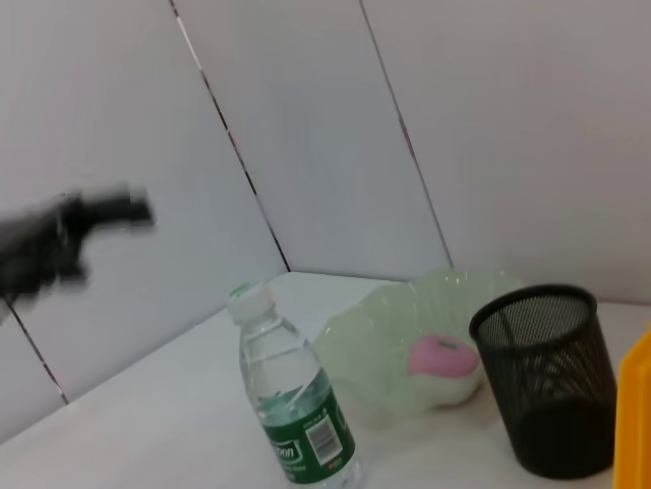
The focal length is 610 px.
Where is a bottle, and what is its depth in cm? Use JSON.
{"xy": [290, 394], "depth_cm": 44.3}
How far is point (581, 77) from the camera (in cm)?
51.7
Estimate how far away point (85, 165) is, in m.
0.875
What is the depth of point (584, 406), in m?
0.392
